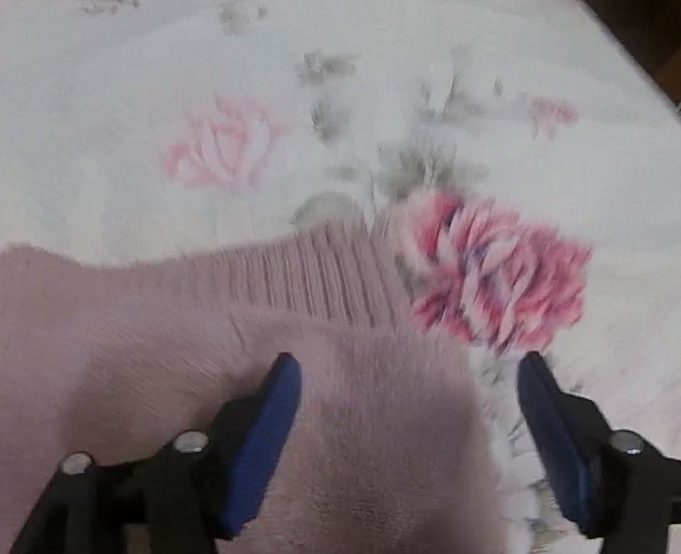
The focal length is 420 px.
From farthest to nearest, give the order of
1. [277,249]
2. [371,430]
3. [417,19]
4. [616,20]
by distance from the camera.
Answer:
[616,20], [417,19], [277,249], [371,430]

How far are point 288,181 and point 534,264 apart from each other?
133 mm

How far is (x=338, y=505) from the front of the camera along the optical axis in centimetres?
13.5

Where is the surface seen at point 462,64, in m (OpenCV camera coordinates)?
(0.087, -0.158, 0.275)

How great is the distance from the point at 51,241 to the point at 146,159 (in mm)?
68

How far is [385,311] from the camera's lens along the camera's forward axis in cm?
17.5

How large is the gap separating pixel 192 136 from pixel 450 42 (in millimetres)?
212

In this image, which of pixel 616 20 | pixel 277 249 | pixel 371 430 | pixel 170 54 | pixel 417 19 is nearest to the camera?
pixel 371 430

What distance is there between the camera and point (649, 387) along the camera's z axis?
17.4 centimetres

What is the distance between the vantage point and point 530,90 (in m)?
0.275

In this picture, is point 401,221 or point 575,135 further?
point 575,135

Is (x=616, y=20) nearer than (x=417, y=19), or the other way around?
(x=417, y=19)

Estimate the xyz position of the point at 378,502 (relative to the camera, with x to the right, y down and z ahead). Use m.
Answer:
(0.011, 0.082, 0.137)

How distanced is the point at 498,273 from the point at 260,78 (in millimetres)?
184

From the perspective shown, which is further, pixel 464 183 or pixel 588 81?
pixel 588 81

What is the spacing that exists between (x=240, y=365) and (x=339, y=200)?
0.310 feet

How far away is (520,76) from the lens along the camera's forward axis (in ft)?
0.929

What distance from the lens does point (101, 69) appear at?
0.759ft

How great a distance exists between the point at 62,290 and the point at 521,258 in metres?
0.224

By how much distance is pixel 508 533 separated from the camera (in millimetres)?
137

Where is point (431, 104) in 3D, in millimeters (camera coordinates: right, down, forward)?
(56, -109, 246)

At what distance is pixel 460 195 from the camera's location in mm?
214

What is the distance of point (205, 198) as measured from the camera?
197 millimetres
